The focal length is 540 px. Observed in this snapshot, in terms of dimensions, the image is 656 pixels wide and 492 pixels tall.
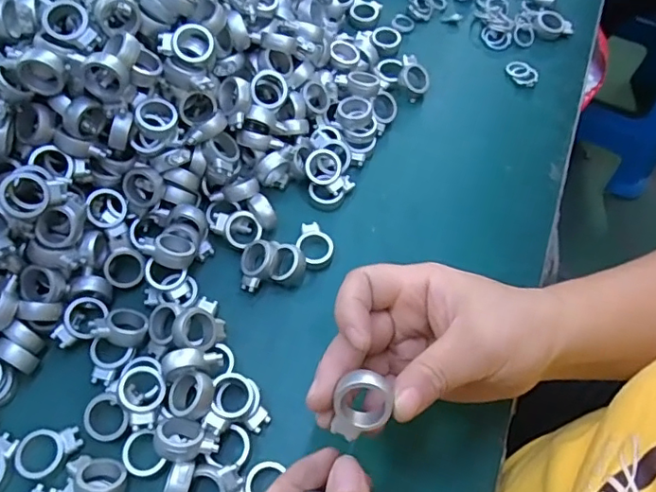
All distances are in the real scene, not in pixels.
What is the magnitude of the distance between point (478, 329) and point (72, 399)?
0.765ft

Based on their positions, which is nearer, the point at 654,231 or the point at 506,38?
the point at 506,38

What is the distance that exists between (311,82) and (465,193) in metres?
0.142

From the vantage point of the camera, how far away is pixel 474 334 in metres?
0.251

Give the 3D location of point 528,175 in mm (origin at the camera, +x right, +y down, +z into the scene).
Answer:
(153, -54, 413)

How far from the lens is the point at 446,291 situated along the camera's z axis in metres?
0.267

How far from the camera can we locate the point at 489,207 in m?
0.401

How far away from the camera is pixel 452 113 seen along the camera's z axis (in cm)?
44.3

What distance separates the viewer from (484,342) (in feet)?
0.817

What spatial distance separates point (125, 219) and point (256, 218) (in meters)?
0.086

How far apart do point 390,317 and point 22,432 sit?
0.219m

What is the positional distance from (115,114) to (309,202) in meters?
0.142

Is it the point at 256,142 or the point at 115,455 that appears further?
the point at 256,142

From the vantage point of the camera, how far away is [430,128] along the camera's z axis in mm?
436

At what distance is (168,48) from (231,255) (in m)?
0.139

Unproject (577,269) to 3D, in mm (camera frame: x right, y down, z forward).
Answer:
(579, 54, 1256)

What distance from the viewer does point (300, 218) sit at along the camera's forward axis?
1.252 ft

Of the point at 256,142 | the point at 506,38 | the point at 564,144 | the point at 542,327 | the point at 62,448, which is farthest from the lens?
the point at 506,38

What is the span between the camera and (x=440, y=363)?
250 millimetres

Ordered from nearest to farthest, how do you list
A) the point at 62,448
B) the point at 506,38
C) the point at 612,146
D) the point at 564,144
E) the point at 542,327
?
1. the point at 542,327
2. the point at 62,448
3. the point at 564,144
4. the point at 506,38
5. the point at 612,146

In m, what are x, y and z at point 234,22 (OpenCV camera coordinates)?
(-0.063, -0.151, 0.359)

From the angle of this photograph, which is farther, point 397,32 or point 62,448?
point 397,32

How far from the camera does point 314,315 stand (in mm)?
351
